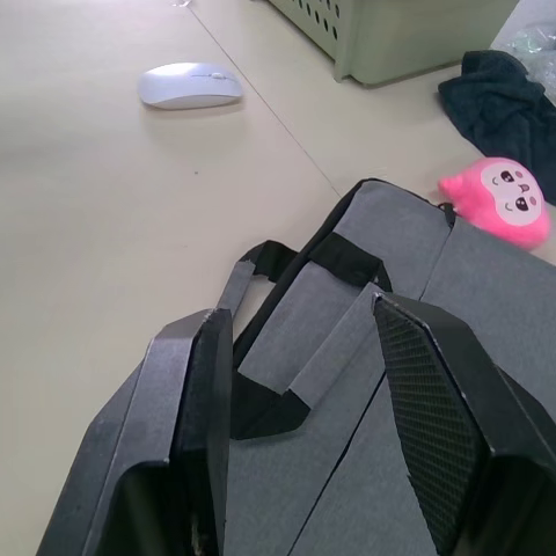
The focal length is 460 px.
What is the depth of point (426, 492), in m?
0.07
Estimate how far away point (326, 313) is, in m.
0.30
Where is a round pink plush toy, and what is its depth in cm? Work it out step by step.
Position in the image: (497, 196)
Endpoints: (457, 174), (549, 221)
Apparent size = √((549 − 457)² + (221 − 174)²) = 103 px
Actual size ≈ 9.0 cm
Depth = focal length × actual size ÷ apparent size = 460 × 9.0 ÷ 103 = 40.2 cm
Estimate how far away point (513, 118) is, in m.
0.51
